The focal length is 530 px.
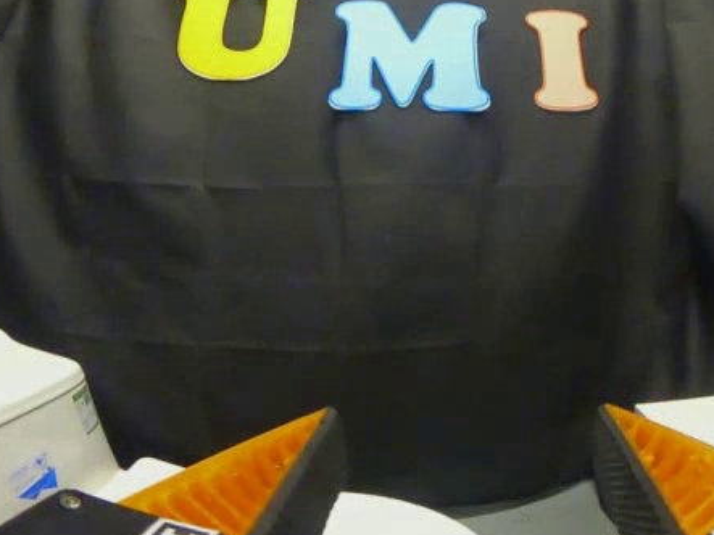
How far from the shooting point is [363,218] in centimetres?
116.3

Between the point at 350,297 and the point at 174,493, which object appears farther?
the point at 350,297

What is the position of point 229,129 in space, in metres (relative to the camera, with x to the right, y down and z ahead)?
(-0.308, -0.351, 1.170)

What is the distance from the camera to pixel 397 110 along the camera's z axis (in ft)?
3.832

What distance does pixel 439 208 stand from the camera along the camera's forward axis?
116.3 centimetres

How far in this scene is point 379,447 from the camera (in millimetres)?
1185

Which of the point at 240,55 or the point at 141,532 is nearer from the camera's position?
the point at 141,532

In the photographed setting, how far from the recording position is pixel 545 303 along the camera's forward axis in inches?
46.35

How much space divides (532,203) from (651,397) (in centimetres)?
66.7

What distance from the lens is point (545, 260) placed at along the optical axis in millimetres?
1168

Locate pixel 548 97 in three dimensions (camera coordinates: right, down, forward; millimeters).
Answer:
(460, -475, 1164)

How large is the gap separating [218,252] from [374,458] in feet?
2.120

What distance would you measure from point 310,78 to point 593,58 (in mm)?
734

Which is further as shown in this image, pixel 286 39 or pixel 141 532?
pixel 286 39

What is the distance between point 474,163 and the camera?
116.4 centimetres

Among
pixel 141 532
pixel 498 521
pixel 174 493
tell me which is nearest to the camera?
pixel 141 532

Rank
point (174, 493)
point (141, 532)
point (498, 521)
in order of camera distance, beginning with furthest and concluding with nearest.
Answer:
point (498, 521)
point (174, 493)
point (141, 532)

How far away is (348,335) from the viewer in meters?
1.164

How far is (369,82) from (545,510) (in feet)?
4.163

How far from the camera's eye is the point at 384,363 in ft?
3.832

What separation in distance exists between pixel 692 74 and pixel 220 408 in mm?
1467

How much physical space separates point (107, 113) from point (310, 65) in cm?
53.0

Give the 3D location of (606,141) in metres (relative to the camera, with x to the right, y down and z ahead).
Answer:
(0.614, -0.355, 1.168)
